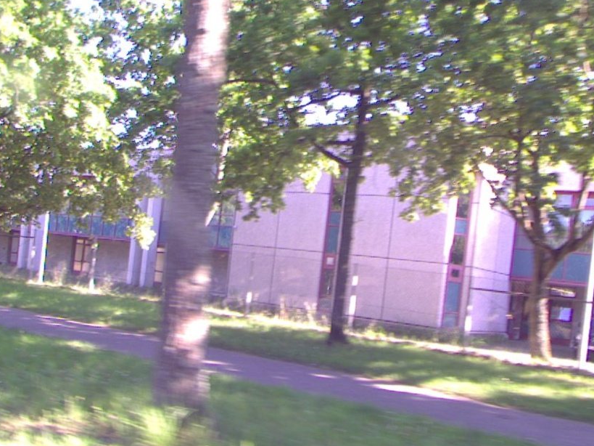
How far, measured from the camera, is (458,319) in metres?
27.4

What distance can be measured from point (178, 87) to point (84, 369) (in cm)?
410

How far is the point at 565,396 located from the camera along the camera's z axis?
10053 millimetres

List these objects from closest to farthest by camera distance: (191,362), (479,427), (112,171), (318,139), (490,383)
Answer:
(191,362), (479,427), (490,383), (318,139), (112,171)

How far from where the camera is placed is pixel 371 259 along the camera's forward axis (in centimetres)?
2904

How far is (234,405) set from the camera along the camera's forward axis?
6.81m

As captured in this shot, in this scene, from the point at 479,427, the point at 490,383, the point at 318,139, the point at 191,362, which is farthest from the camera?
the point at 318,139

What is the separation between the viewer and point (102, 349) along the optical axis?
1055 centimetres

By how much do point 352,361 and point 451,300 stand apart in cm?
1671

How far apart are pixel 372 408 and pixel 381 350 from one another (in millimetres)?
6468

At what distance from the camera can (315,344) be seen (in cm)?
1366

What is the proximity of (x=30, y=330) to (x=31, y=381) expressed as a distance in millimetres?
5611

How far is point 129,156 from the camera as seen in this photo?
2594 cm

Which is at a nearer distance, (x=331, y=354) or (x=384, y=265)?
(x=331, y=354)

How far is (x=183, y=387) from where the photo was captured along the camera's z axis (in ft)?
16.8

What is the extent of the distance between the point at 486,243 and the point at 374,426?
22673 millimetres

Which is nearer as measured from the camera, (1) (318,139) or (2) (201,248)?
(2) (201,248)

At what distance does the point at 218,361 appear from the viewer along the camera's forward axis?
1064 centimetres

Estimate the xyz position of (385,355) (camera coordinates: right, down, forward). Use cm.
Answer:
(161, 232, 1281)

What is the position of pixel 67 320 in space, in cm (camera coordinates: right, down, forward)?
(-445, 184, 1407)

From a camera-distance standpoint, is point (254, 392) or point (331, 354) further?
point (331, 354)

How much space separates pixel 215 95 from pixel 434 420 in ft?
14.3

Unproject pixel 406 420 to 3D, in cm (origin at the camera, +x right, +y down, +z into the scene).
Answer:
(110, 190, 697)
